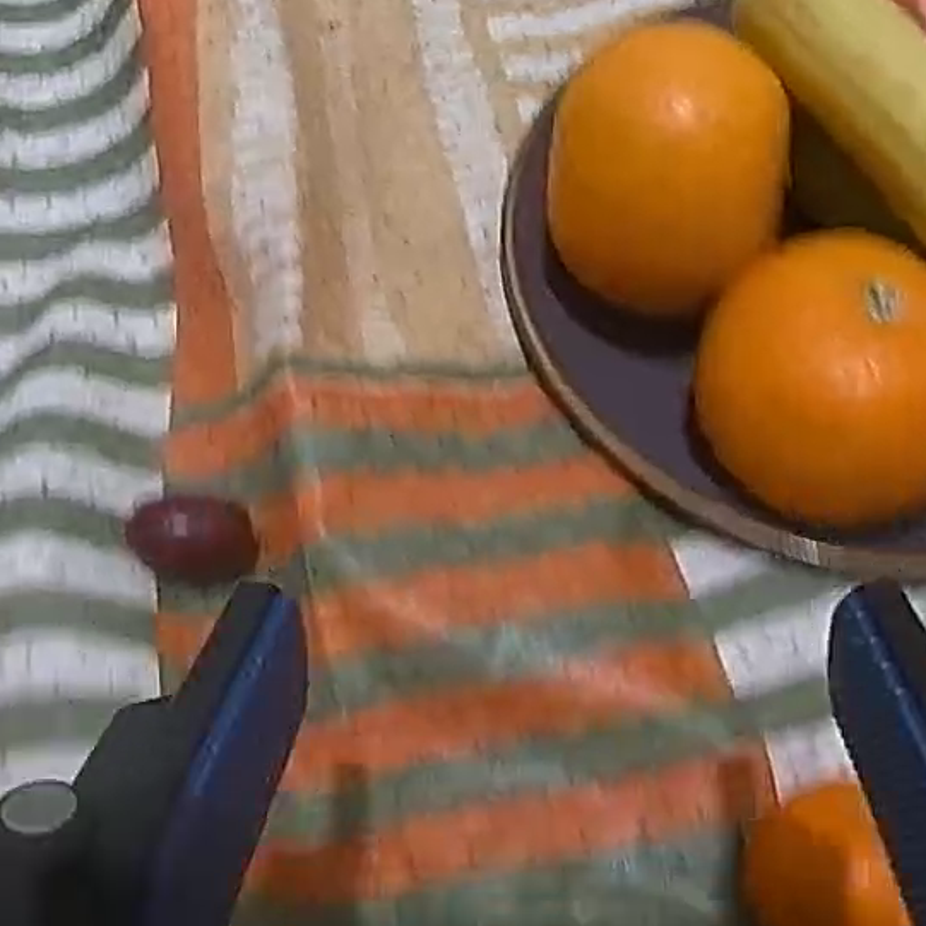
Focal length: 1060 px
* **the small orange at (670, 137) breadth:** 2.0 in
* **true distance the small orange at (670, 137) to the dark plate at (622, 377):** 2.2 in
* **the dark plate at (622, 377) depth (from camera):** 9.3 in
